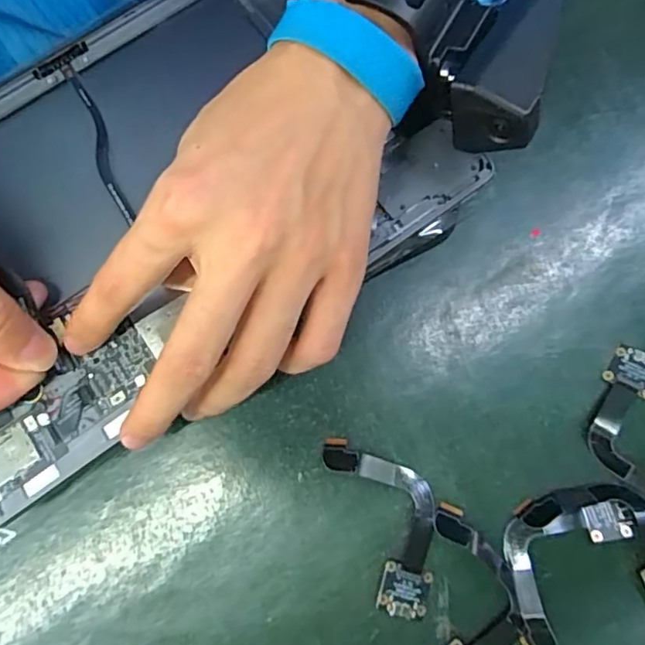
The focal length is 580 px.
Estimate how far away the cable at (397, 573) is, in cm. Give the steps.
Opposite edges: (344, 438), (410, 620)
Physical size ≈ 8.0 cm
Size in pixels = sqrt((410 - 344)^2 + (620 - 438)^2) = 194 px
Distance from the camera = focal length * physical size / size in pixels = 580 * 8.0 / 194 = 23.9 cm
